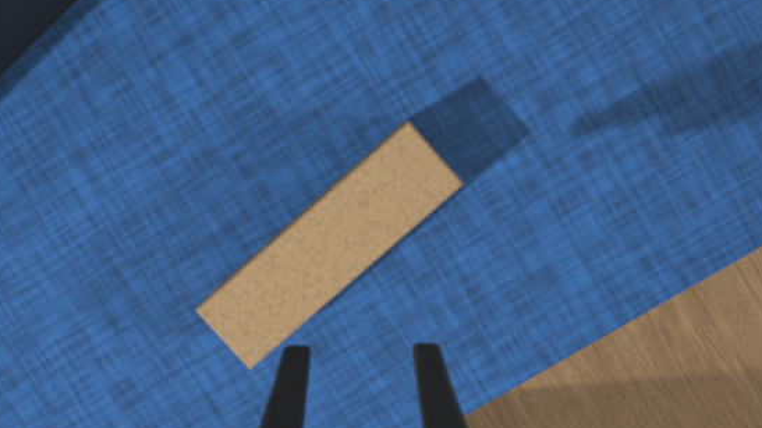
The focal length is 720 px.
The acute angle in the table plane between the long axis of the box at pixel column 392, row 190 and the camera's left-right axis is 41°.
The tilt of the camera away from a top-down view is 8°.
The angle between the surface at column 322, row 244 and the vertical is 90°.
